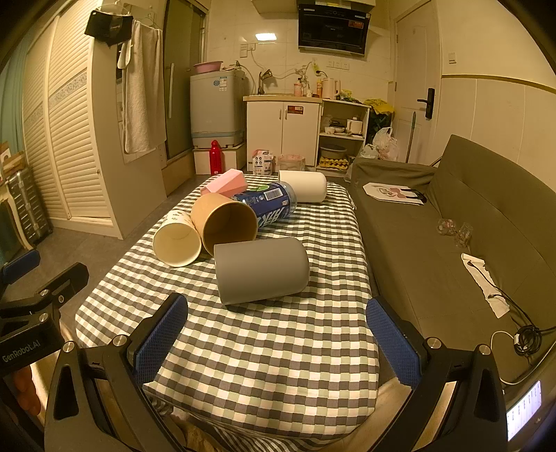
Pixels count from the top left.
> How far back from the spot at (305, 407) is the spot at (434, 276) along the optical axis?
41.1cm.
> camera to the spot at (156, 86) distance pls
108.4cm.
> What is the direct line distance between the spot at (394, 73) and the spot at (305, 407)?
268.6cm.
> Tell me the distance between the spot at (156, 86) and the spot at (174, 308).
169.0cm.
